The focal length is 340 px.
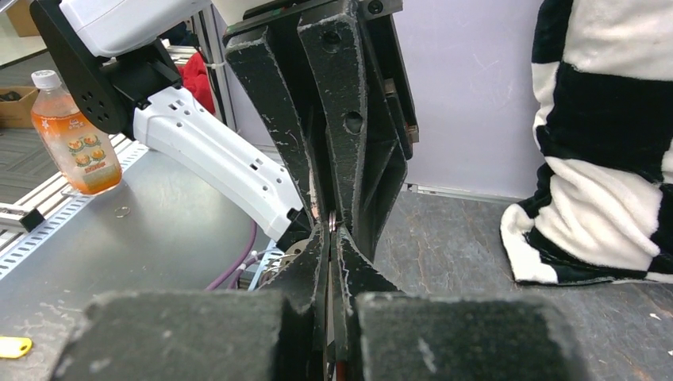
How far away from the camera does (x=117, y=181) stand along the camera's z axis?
1.997 ft

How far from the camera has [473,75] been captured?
54.1 cm

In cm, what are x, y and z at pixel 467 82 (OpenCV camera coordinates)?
(21.4, -17.6, 55.0)

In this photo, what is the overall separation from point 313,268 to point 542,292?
46.9 centimetres

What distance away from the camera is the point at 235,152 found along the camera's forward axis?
35.8 cm

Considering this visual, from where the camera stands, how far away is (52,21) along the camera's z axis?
285 mm

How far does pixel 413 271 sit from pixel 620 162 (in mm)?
281

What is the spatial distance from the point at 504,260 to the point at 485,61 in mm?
302

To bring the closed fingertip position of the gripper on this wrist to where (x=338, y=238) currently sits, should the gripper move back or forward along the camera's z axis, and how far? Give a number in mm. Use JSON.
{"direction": "back", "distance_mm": 29}

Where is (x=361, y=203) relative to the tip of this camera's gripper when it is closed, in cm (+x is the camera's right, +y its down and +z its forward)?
(1.4, -1.1, 1.2)

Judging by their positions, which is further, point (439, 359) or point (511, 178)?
point (511, 178)

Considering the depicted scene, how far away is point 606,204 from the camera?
1.367 feet

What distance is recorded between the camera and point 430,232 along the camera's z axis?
0.536 meters

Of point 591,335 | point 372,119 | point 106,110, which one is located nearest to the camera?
point 372,119

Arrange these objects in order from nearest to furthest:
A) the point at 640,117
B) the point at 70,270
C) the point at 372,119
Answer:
the point at 372,119
the point at 640,117
the point at 70,270

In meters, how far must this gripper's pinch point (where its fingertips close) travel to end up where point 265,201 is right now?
0.212

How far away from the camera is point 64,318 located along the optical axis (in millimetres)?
419

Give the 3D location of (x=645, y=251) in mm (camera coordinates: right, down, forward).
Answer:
(375, 72, 411)

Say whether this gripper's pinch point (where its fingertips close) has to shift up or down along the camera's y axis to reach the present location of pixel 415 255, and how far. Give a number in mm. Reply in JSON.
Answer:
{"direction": "down", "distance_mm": 76}

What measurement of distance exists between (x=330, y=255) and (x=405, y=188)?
21.42 inches

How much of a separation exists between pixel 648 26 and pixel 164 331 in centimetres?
45.2

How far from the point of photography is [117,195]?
0.596 meters

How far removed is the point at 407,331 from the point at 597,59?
462 mm

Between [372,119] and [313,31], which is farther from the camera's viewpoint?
[372,119]

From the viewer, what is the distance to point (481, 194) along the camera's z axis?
2.042 ft

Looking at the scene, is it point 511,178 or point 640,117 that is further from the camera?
point 511,178

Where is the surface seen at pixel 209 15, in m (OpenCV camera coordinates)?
(-0.206, -0.291, 0.562)
